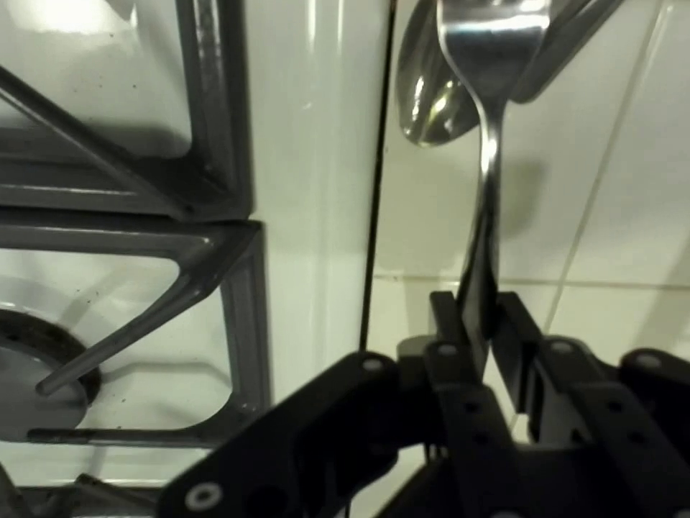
### Is distance camera to the white-tiled table at (663, 172) smaller than 30 centimetres? Write 1 for yes and 0 for no.
1

### Please estimate how far the spoon at (429, 97) lies from the silver fork at (487, 184). Measure in centimetres. Answer in a sentence.
The estimated distance from the silver fork at (487, 184) to the spoon at (429, 97) is 3 centimetres.

### Say the depth of the surface at (384, 356). Measure in centimetres. Answer in a sentence.
The distance between the lens and the surface at (384, 356) is 12 centimetres.

